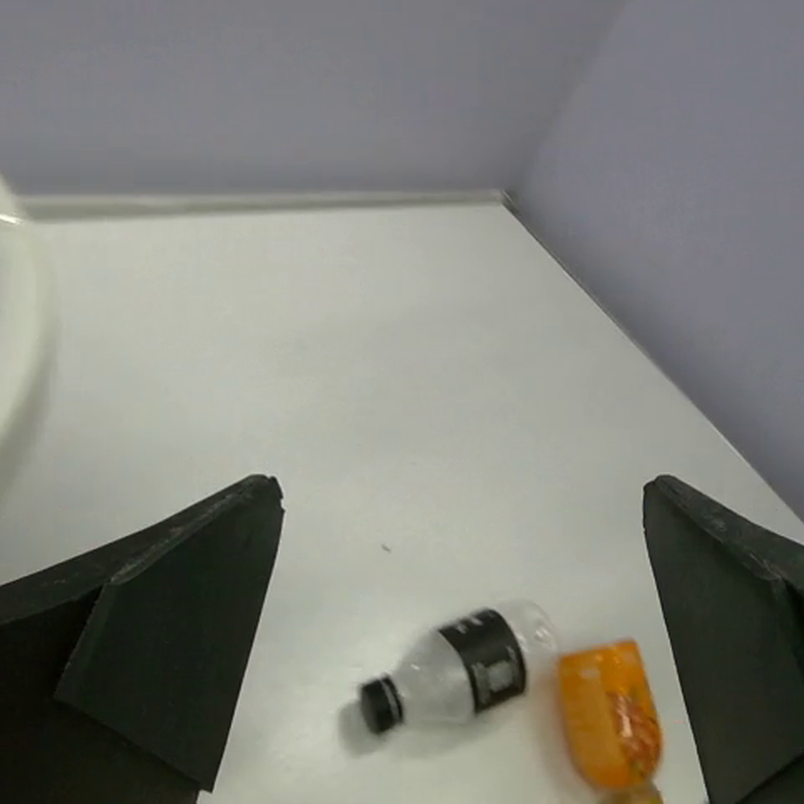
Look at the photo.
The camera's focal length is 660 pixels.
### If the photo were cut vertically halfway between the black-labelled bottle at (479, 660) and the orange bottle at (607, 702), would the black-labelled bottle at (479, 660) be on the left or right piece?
left

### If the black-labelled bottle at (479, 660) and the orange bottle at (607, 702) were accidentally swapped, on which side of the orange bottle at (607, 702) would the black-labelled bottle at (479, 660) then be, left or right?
right

